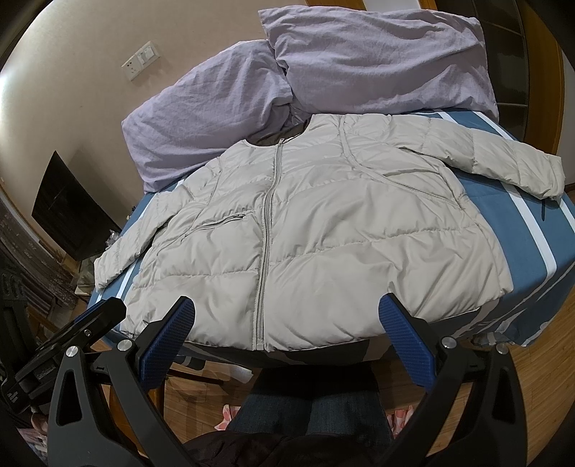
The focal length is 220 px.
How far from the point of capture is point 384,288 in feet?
0.571

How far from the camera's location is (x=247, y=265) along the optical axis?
26.7 centimetres

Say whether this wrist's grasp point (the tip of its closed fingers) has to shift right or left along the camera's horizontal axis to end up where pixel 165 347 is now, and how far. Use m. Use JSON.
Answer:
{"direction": "left", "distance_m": 0.052}

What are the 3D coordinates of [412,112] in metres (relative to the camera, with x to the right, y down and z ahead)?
(0.321, -0.312, 0.435)

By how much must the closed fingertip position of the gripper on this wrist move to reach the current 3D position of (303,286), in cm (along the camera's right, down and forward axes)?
(1.6, 1.5, 8.2)

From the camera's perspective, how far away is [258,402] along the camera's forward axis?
349 millimetres

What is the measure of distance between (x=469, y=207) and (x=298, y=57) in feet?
1.660

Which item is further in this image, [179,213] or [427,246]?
[179,213]

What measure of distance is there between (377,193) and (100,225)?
4.288 ft

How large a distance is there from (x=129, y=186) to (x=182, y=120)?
2.162 feet

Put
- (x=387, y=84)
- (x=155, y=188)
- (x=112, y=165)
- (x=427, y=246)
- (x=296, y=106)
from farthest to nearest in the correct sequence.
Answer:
(x=112, y=165)
(x=155, y=188)
(x=296, y=106)
(x=387, y=84)
(x=427, y=246)

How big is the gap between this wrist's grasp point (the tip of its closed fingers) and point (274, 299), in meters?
0.095

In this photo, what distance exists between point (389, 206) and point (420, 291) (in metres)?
0.109

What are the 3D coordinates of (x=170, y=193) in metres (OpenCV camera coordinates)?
(-0.296, -0.105, 0.498)

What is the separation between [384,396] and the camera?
2.143 ft

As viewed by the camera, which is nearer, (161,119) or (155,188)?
(161,119)

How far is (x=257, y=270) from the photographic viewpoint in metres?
0.256

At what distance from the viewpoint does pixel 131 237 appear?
483mm

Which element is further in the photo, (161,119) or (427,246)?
(161,119)

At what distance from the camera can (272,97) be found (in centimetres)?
49.1

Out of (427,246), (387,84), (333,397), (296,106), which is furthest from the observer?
(296,106)

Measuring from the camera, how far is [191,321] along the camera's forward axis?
0.101 m

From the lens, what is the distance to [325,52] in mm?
395

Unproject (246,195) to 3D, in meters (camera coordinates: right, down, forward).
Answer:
(-0.064, -0.062, 0.345)

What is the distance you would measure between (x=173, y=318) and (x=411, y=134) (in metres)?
0.409

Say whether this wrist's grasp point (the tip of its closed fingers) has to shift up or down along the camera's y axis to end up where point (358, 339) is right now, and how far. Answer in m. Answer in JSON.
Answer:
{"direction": "down", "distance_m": 0.057}

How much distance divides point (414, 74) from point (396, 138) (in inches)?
10.31
